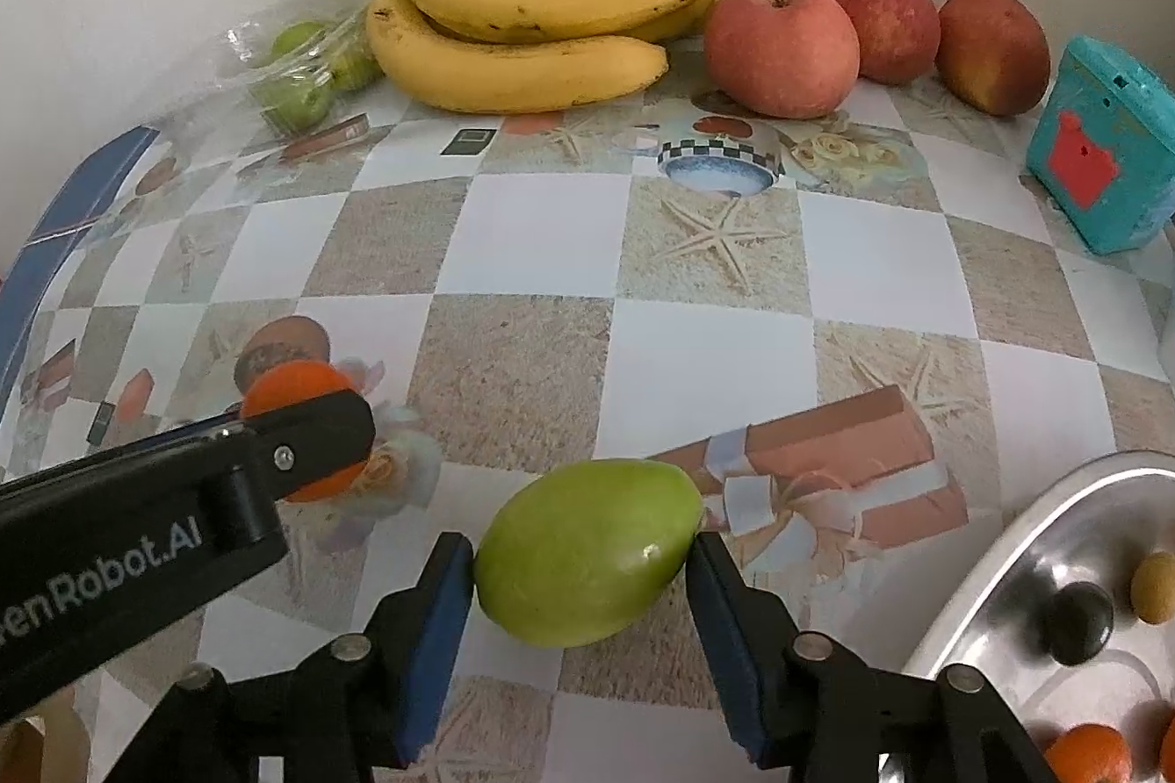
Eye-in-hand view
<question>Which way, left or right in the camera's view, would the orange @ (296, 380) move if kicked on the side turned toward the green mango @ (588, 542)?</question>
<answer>left</answer>
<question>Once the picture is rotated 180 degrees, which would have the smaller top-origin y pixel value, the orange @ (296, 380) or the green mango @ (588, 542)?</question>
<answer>the green mango</answer>
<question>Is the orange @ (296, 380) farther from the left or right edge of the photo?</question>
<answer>right</answer>
